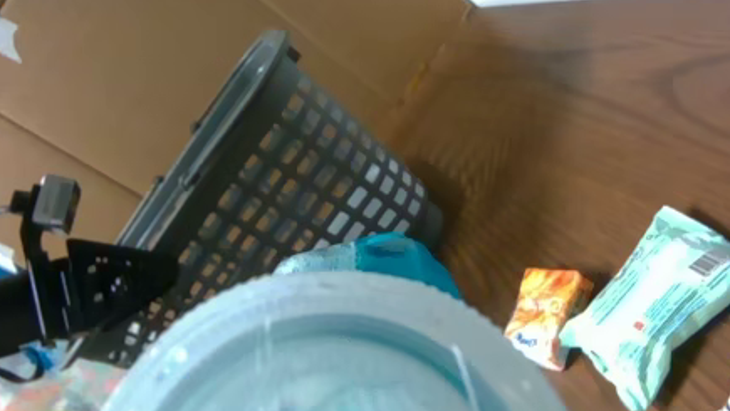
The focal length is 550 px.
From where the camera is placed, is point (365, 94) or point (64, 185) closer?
point (64, 185)

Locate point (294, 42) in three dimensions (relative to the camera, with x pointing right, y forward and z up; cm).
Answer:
(-11.7, 90.0, 26.7)

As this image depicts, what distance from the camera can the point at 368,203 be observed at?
586 mm

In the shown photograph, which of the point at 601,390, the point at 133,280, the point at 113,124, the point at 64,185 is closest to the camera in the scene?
the point at 601,390

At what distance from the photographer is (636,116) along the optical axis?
49.7 cm

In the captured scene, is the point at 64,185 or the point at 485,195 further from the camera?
the point at 485,195

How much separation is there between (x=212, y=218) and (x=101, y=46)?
482mm

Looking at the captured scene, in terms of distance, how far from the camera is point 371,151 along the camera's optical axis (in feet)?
1.914

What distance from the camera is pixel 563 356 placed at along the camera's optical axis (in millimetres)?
400

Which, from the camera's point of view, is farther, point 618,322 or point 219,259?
point 219,259

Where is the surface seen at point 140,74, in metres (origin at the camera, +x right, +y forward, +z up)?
(-0.360, 0.861, 0.209)

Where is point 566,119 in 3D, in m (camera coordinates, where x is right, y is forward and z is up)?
(0.209, 0.575, 0.089)

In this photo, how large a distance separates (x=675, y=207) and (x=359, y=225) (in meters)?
0.298

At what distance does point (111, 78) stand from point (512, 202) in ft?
2.148

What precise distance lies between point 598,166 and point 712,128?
3.74 inches

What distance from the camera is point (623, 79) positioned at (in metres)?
0.539

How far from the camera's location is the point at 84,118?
2.830 ft

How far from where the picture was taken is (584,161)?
0.518 meters

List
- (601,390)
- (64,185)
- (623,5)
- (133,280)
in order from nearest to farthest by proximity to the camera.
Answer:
1. (601,390)
2. (133,280)
3. (64,185)
4. (623,5)

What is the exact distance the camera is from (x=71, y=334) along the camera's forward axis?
14.67 inches

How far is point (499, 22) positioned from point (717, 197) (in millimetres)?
518

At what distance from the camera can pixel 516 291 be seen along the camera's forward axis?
0.494 metres

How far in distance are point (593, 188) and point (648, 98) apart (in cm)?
9.7
